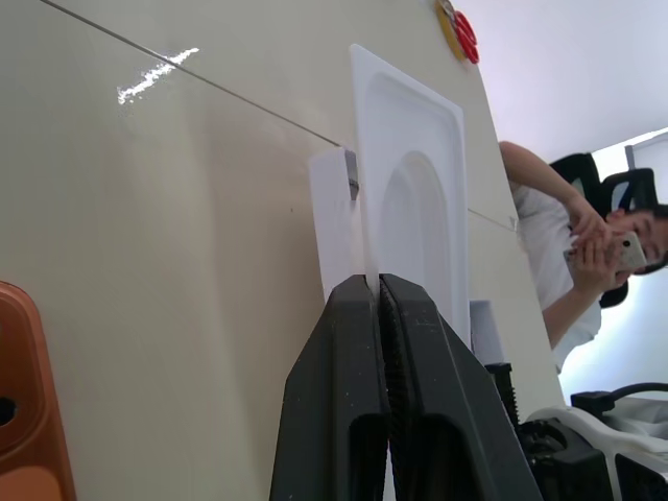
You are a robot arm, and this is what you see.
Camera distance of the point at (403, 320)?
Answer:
That's 7.3cm.
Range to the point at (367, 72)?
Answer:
11.0cm or so.
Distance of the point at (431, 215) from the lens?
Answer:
It's 16.1cm away.
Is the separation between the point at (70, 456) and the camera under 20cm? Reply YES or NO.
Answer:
YES
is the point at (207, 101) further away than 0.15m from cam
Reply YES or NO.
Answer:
YES
